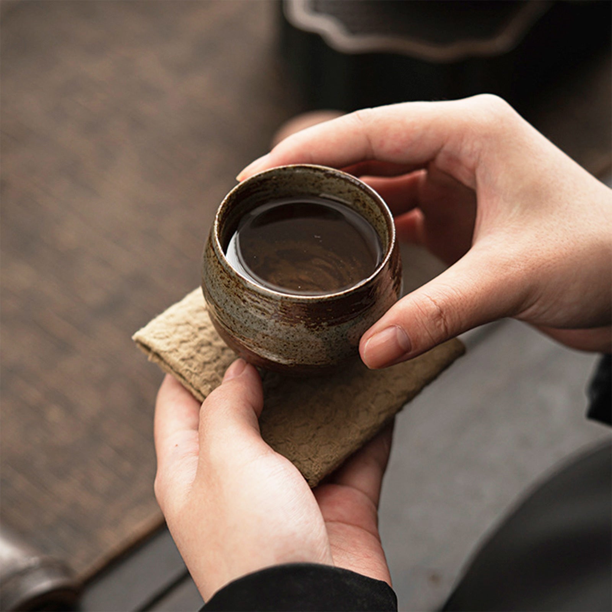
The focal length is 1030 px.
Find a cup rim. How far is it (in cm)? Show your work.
Pixel: (298, 295)
Opposite edges: (212, 237), (393, 231)
Apparent size = √((393 − 212)² + (237 − 231)²) = 181 px
Real size ≈ 6.3 cm
Distance = focal length × real size / apparent size = 1030 × 6.3 / 181 = 35.9 cm
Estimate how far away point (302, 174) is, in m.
0.387
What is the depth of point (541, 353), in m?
0.522
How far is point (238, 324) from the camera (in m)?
0.362
